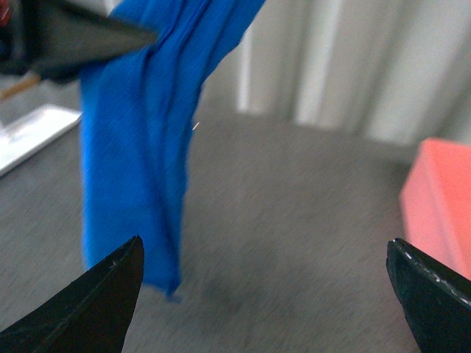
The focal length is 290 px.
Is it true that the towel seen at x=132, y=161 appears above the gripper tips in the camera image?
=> Yes.
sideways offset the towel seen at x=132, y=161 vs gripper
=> The left/right displacement of the towel seen at x=132, y=161 relative to the tool tip is 7 centimeters to the left.
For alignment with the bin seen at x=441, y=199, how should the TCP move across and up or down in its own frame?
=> The in-plane displacement from the gripper axis to the bin seen at x=441, y=199 amounts to 22 centimeters to the right and 11 centimeters down.
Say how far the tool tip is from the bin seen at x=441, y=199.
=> The distance from the fingertips to the bin seen at x=441, y=199 is 32 centimeters.
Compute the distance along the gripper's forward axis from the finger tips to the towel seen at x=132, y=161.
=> The fingertips would come level with the towel seen at x=132, y=161 after a forward move of 8 centimeters.
